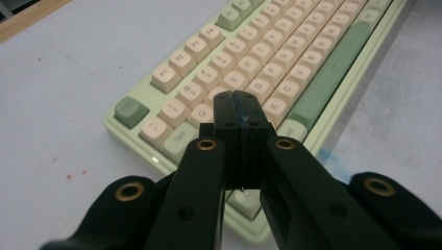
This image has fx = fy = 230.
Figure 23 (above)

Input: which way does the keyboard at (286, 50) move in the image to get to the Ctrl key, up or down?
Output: down
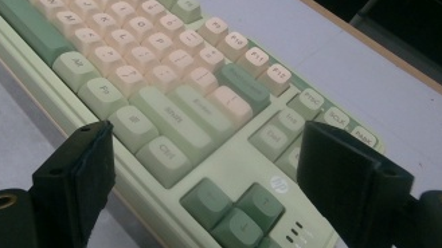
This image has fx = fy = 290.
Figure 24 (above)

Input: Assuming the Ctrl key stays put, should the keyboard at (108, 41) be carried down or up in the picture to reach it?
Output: down
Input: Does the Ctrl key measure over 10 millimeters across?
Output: yes
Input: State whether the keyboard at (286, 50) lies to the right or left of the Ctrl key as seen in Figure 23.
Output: right
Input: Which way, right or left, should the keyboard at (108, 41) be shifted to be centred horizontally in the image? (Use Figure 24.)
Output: right
